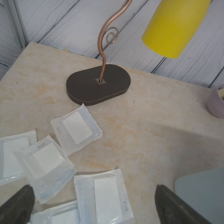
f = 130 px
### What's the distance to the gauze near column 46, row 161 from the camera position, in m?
roughly 0.241 m

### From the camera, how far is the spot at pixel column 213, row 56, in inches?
roughly 19.4 in

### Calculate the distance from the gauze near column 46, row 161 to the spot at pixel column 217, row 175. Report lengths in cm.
roughly 31.6 cm

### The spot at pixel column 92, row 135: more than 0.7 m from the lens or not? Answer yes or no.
no

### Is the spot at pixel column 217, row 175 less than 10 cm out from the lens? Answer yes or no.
no

